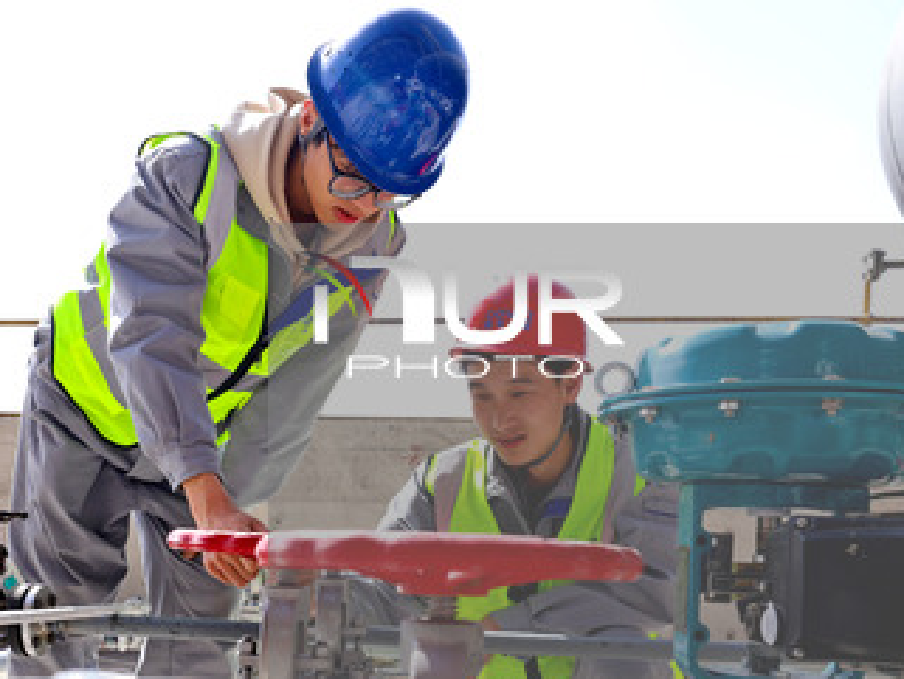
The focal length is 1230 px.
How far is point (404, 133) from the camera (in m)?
1.64
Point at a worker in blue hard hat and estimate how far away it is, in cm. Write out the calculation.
Location: (223, 328)
Opposite edges: (26, 671), (404, 12)
Size in the image = sqrt((404 - 26)**2 + (671 - 12)**2) = 760 px
Physical size ~ 114.7 cm
Distance from the camera = focal length * physical size / size in the image = 1230 * 114.7 / 760 = 185.6 cm
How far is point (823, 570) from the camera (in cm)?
121.8
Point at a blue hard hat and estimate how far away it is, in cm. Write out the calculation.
Location: (392, 97)
Opposite edges: (392, 12), (395, 192)
Size in the image = sqrt((395 - 392)**2 + (192 - 12)**2) = 180 px
Physical size ~ 23.9 cm
Distance from the camera = focal length * physical size / size in the image = 1230 * 23.9 / 180 = 163.3 cm
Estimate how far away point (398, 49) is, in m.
1.61
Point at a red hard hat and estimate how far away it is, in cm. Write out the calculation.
Location: (530, 328)
Opposite edges: (471, 322), (584, 328)
Size in the image = sqrt((584 - 471)**2 + (328 - 322)**2) = 113 px
Physical size ~ 18.7 cm
Distance from the camera = focal length * physical size / size in the image = 1230 * 18.7 / 113 = 203.5 cm
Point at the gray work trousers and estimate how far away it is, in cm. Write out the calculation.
Location: (97, 542)
Opposite edges: (21, 412), (198, 677)
Size in the image = sqrt((198 - 21)**2 + (677 - 412)**2) = 319 px
Physical size ~ 55.5 cm
Distance from the camera = focal length * physical size / size in the image = 1230 * 55.5 / 319 = 214.0 cm
